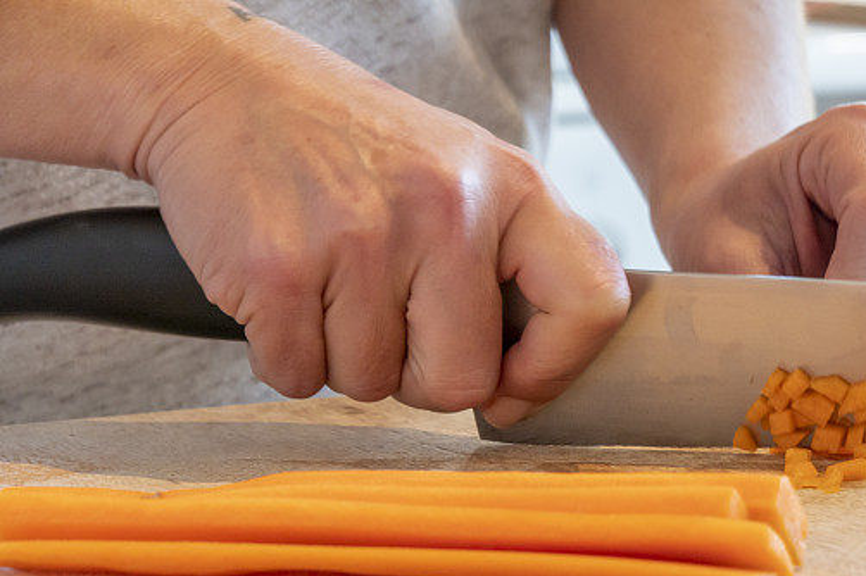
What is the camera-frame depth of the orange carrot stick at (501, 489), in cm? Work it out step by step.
Edge pixels: (194, 489), (800, 563)
Actual span parallel to the image plane: about 12.9 cm
Apparent span = sqrt((800 - 194)^2 + (563 - 489)^2) = 611 px
Focal length: about 3260 px
Depth = focal length * actual span / apparent span = 3260 * 12.9 / 611 = 68.8 cm
